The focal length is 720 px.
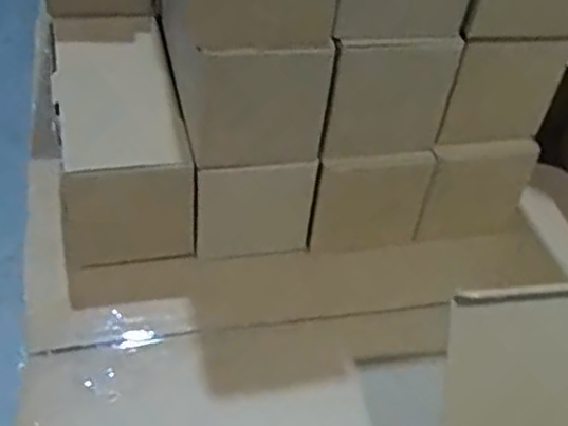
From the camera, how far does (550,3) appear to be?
0.494 metres

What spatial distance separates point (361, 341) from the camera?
21.02 inches

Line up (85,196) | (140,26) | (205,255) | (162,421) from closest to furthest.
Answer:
(162,421)
(85,196)
(205,255)
(140,26)

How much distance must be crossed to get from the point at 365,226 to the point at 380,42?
0.551 feet

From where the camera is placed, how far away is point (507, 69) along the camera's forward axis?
20.79 inches

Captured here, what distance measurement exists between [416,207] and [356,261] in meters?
0.070

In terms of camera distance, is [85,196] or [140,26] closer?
[85,196]

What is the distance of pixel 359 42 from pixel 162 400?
0.895ft

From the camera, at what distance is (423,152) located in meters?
0.562

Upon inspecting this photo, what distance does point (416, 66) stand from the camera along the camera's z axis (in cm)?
50.7

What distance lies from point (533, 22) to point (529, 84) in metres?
0.055

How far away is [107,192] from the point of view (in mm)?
521

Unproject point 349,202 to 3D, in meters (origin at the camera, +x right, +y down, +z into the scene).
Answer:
(0.053, -0.008, 0.576)

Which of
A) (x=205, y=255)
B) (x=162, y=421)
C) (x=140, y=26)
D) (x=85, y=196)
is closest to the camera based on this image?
(x=162, y=421)

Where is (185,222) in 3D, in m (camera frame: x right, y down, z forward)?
(-0.076, 0.007, 0.558)

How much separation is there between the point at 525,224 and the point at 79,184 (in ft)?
1.216

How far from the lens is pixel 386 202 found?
587mm

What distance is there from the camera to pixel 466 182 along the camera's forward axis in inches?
23.19

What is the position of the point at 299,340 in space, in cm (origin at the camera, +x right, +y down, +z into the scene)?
(1.2, 9.5, 53.1)

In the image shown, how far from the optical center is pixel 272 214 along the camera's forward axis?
567 mm

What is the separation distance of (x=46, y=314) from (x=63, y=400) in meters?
0.088

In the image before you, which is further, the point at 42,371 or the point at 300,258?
the point at 300,258

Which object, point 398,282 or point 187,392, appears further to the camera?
point 398,282
